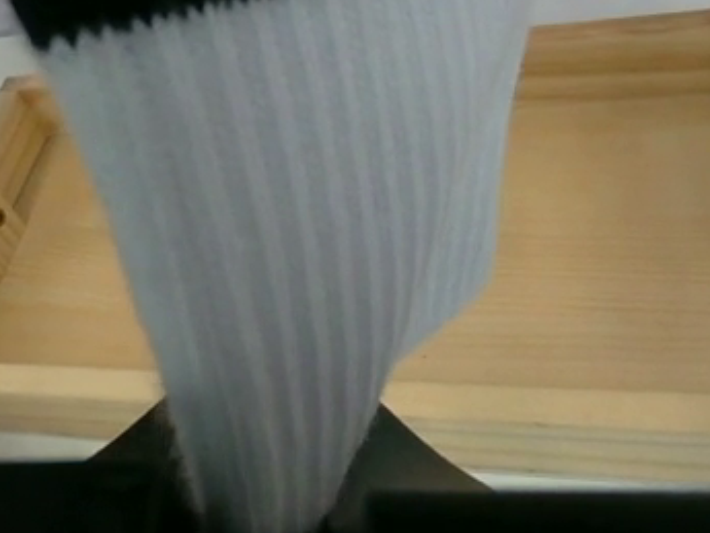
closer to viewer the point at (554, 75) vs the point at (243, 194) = point at (243, 194)
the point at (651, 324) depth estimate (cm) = 38.5
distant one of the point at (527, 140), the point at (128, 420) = point at (527, 140)
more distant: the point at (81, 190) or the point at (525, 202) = point at (81, 190)
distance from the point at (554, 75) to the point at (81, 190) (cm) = 30.7
